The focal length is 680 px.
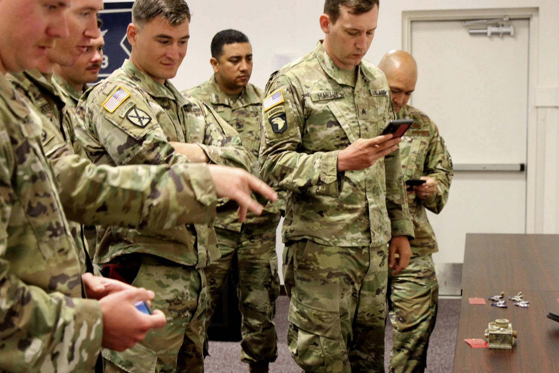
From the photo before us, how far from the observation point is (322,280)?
2.29 m

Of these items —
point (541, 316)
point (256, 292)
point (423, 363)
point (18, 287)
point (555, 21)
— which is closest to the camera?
point (18, 287)

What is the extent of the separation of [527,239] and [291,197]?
1699 millimetres

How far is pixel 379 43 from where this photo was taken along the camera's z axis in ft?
17.4

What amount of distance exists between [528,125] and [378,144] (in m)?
3.57

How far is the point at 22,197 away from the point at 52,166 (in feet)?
0.96

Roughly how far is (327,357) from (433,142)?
138cm

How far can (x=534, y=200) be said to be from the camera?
5.30 meters

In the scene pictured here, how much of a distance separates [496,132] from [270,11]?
2.02m

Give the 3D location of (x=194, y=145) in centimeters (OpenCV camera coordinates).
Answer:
(-24, -12, 196)

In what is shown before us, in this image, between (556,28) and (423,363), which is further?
(556,28)

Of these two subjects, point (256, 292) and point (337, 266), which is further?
point (256, 292)

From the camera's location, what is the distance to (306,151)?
2.39 metres

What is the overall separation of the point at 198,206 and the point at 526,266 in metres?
2.08

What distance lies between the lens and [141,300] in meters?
1.13

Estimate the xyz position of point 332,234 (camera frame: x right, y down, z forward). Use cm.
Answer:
(18, 16, 229)

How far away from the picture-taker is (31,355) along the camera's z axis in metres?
0.96

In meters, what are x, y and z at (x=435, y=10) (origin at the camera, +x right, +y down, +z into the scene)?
(1.20, -1.35, 5.29)

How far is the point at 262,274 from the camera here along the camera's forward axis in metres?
3.59

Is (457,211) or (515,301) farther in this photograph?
(457,211)

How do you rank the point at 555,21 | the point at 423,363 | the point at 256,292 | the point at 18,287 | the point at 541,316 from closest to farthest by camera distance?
the point at 18,287 → the point at 541,316 → the point at 423,363 → the point at 256,292 → the point at 555,21

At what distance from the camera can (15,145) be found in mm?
1020

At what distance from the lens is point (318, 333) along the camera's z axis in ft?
7.51
